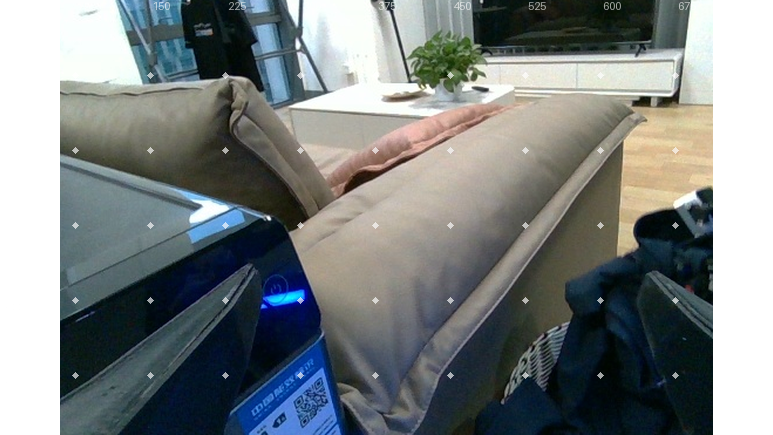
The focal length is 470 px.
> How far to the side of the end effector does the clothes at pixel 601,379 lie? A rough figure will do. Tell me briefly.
Estimate: 186 millimeters to the right.
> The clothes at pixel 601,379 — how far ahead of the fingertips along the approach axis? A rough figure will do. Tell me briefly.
Around 226 millimeters forward.
